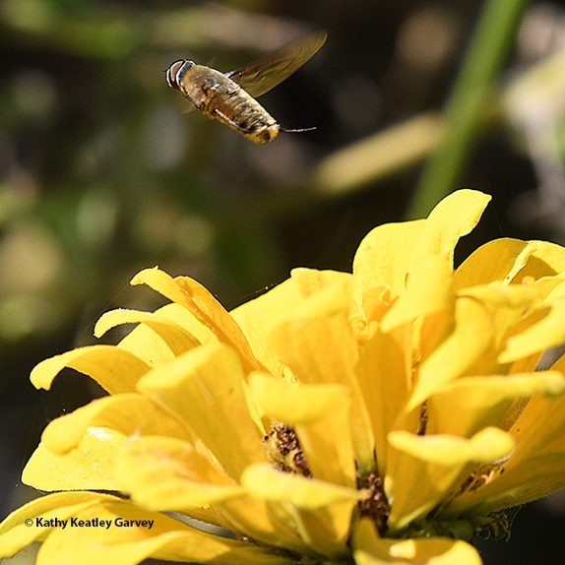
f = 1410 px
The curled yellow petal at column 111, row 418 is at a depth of 15 cm.
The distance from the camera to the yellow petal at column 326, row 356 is 15 cm.
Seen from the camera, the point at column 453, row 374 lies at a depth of 14 cm.
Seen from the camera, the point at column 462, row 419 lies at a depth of 15 cm.
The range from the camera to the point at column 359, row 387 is 16 cm.
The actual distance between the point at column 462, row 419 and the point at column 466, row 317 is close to 1 cm.
